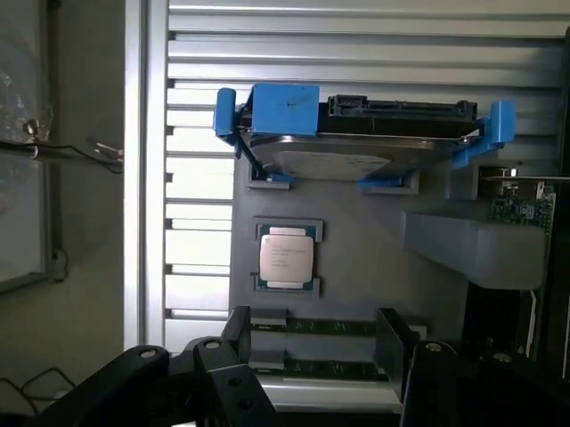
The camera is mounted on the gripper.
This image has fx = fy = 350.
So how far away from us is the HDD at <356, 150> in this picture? Roughly 16.2 cm.
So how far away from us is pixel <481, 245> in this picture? Roughly 15.8 cm.
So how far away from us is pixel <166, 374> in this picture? Roughly 9.3 cm.
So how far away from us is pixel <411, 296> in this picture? Roughly 29.2 cm.
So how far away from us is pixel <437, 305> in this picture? Roughly 29.1 cm.
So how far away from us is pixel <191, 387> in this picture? Roughly 9.4 cm.
